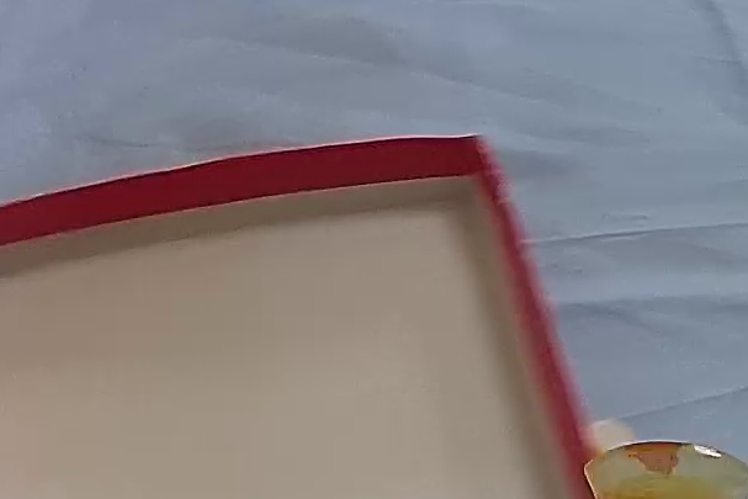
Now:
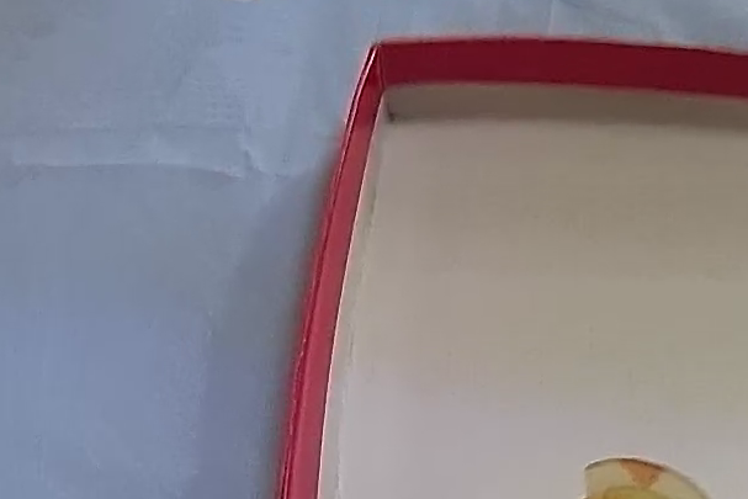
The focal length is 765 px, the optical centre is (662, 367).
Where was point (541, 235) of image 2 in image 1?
[36, 376]
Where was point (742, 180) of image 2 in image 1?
[195, 287]
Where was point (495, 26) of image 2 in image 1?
[33, 181]
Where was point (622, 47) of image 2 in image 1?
[88, 191]
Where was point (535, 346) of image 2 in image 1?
[26, 474]
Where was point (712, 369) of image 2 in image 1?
[148, 472]
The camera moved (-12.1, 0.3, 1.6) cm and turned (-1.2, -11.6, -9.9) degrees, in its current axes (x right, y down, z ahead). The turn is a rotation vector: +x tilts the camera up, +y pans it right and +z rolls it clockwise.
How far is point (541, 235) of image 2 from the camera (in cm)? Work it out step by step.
Same point in image 1: (36, 376)
Lens distortion: too large to triangulate
Depth by eye ~ 19.9 cm
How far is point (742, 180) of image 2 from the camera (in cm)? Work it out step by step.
Same point in image 1: (195, 287)
Lens distortion: too large to triangulate
Depth by eye ~ 22.1 cm
